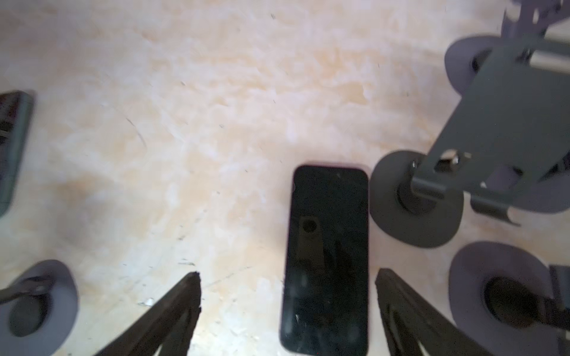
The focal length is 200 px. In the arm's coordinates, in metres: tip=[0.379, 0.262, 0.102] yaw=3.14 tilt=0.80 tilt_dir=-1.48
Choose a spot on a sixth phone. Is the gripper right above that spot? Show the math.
Sixth phone: at (326, 259)
Where the gripper would land: (296, 268)
Gap right in the image ≈ 0.027 m
Gap up in the image ≈ 0.007 m
Image right, in the arm's axes = (cos(yaw), sin(yaw)) = (cos(3.14), sin(3.14)) = (-1.000, 0.002)
Image up, in the arm's axes = (-sin(yaw), cos(yaw)) = (-0.002, -1.000)
Move = gap right × image right + gap up × image up = 0.027 × (-1.000, 0.002) + 0.007 × (-0.002, -1.000) = (-0.027, -0.007) m
Goal = tip + move = (0.379, 0.262) + (-0.027, -0.007) = (0.352, 0.255) m
Distance to move = √((-0.027)² + (-0.007)²) = 0.028 m
Lined up (within 0.02 m)? 0.028 ≥ 0.02, so no
